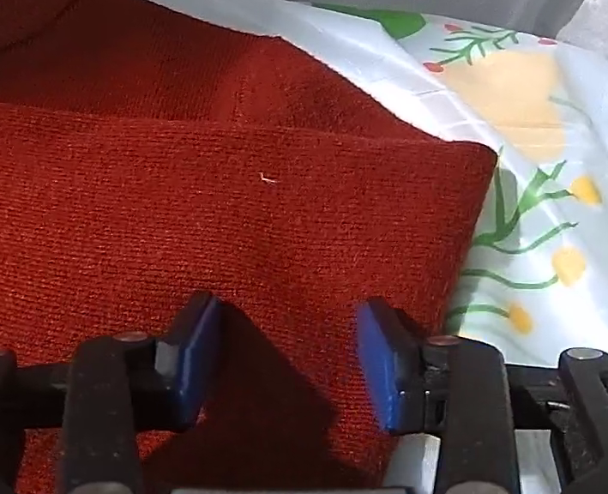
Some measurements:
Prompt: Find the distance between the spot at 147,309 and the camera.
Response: 0.160 metres.

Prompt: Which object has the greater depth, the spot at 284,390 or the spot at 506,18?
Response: The spot at 506,18.

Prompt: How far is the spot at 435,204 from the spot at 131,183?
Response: 0.092 metres.

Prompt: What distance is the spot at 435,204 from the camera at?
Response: 0.190 metres.

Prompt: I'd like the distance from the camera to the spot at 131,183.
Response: 0.188 metres.

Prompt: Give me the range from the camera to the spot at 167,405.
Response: 0.093 metres.

